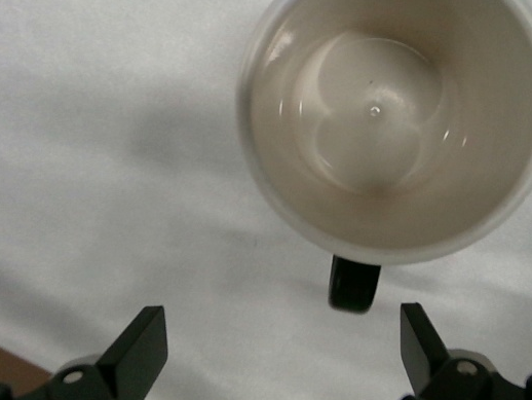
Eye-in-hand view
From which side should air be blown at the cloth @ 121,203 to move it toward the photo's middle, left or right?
Left.
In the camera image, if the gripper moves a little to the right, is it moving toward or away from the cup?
Toward.
